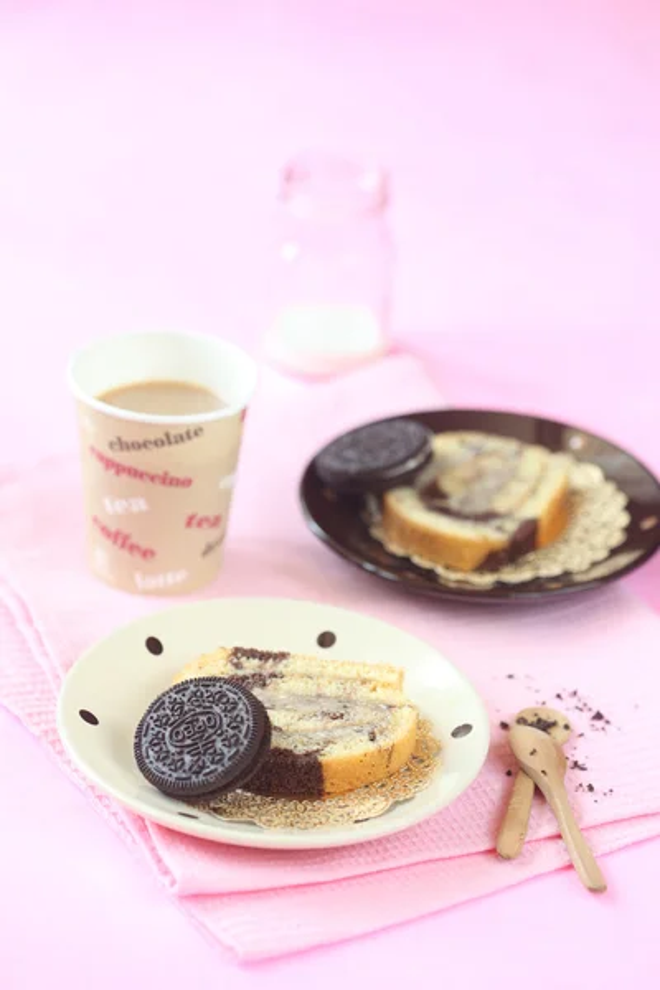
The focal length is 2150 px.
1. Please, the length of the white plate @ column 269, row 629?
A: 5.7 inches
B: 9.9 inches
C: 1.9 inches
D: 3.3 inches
A
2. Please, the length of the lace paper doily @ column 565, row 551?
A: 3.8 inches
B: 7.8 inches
A
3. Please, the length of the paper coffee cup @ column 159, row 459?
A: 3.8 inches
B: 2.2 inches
A
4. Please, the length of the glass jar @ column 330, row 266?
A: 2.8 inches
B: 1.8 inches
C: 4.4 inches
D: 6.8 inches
C
